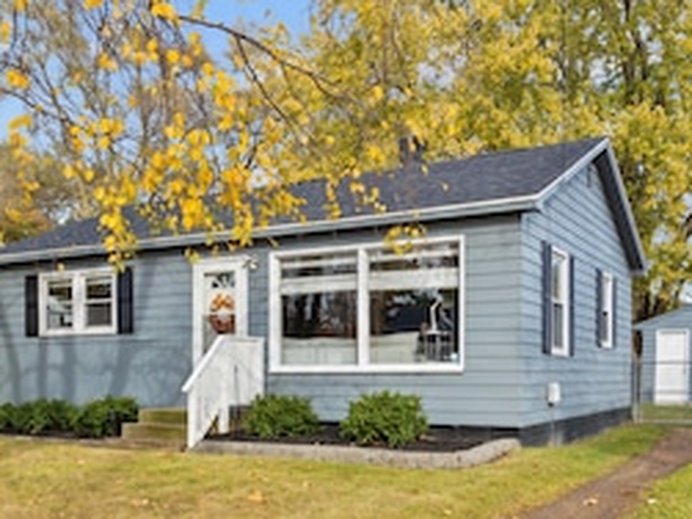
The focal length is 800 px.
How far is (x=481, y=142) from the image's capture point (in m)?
21.6

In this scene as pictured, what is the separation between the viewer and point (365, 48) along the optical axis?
6549 millimetres

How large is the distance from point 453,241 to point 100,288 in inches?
256

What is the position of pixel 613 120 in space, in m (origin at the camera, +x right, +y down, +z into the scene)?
(6.47, -3.24, 20.34)

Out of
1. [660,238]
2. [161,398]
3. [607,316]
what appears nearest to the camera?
[161,398]

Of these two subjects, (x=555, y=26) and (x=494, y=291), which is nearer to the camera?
(x=494, y=291)

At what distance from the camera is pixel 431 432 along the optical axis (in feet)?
35.3

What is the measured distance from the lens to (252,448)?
32.0 ft

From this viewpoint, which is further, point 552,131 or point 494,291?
point 552,131

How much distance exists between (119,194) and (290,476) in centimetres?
388

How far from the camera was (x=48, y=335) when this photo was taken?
46.7ft

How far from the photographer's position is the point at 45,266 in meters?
14.5

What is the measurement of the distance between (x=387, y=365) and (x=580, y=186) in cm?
455

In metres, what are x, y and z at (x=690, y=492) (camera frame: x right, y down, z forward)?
(3.39, 2.30, 7.64)

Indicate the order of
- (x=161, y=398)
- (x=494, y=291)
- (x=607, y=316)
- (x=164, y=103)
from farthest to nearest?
(x=607, y=316)
(x=161, y=398)
(x=494, y=291)
(x=164, y=103)

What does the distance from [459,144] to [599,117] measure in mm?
4353

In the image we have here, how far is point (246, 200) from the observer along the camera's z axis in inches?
252

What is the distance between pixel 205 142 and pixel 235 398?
22.8ft

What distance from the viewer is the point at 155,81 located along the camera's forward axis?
5.49 m

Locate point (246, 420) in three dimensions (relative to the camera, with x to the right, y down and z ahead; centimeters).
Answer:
(-140, 227, 1093)

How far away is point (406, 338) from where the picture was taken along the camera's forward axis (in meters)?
11.2

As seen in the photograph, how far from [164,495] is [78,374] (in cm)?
783

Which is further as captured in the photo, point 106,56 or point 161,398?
point 161,398
